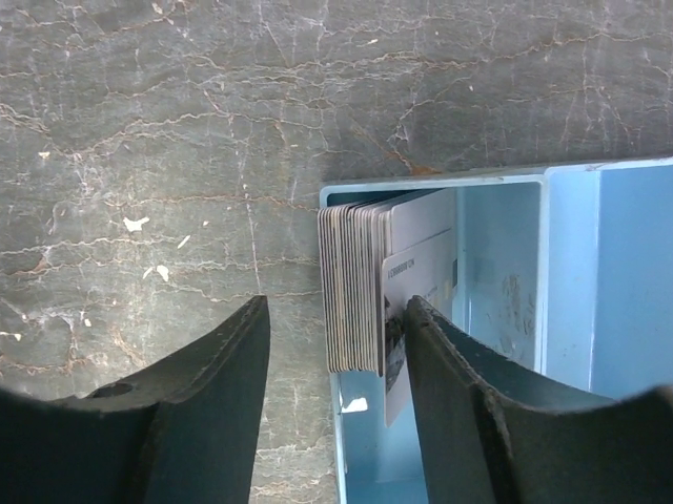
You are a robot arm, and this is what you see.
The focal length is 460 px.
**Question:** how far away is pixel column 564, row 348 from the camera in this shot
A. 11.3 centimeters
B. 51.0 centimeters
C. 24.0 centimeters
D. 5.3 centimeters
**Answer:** C.

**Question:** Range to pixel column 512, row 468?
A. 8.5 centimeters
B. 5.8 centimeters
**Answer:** B.

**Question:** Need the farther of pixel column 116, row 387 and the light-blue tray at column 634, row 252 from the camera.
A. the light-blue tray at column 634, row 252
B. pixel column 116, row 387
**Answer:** A.

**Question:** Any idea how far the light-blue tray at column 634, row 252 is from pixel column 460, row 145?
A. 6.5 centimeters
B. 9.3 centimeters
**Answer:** B.

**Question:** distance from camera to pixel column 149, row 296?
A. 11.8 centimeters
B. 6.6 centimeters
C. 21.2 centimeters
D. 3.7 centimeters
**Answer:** C.

